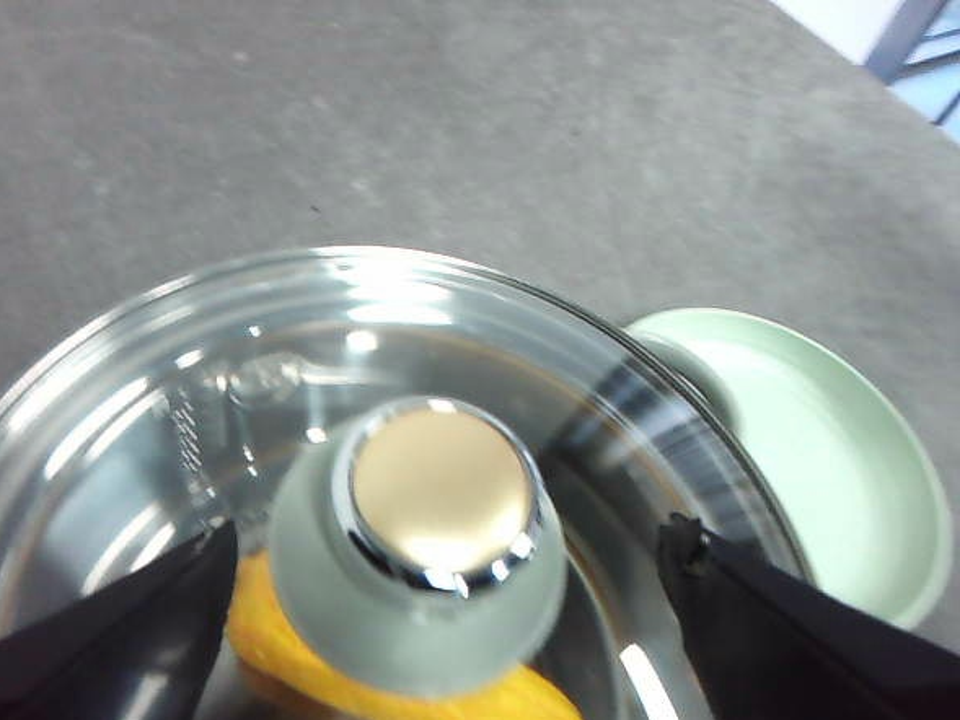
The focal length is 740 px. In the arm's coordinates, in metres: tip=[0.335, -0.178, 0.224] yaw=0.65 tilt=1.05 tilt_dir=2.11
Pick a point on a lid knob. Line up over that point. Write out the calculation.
Lid knob: at (439, 522)
Going straight down, the gripper lands at: (434, 583)
Error right in the image ≈ 0.000 m
Error up in the image ≈ 0.011 m
Image right, in the arm's axes = (cos(yaw), sin(yaw)) = (cos(0.65), sin(0.65)) = (0.796, 0.605)
Image up, in the arm's axes = (-sin(yaw), cos(yaw)) = (-0.605, 0.796)
Move = error right · image right + error up · image up = 0.000 · (0.796, 0.605) + 0.011 · (-0.605, 0.796) = (-0.007, 0.009) m
Goal = tip + move = (0.335, -0.178) + (-0.007, 0.009) = (0.328, -0.169) m
Length of the move = √((-0.007)² + 0.009²) = 0.011 m
Lined up before the move (within 0.02 m)? 0.011 < 0.02, so yes
